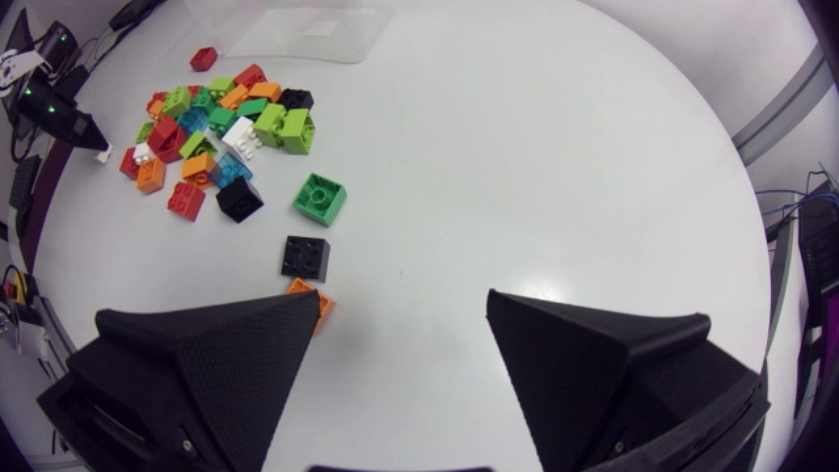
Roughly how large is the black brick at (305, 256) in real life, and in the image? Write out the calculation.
Real span ≈ 3.1 cm
Edge pixels: (302, 278), (308, 237)
Apparent span = sqrt((308 - 302)^2 + (278 - 237)^2) = 41 px
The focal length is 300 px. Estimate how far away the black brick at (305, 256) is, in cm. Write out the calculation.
Depth = focal length * real span / apparent span = 300 * 3.1 / 41 = 22.7 cm
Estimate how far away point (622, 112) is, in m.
0.30
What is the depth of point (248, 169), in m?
0.25
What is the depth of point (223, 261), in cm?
23.0
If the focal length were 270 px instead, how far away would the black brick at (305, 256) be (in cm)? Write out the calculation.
Depth = focal length * real span / apparent span = 270 * 3.1 / 41 = 20.4 cm
